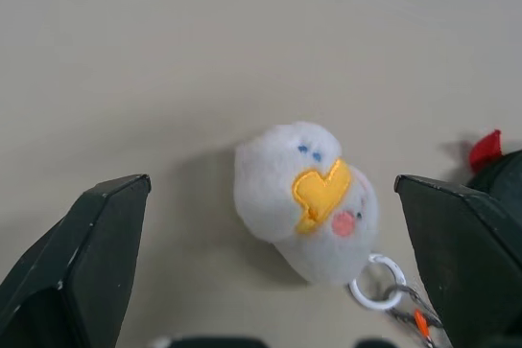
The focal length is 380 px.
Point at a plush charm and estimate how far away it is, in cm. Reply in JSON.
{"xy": [304, 201], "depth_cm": 13.5}
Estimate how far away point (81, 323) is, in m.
0.062
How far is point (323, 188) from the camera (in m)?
0.138
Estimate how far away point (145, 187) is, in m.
0.107
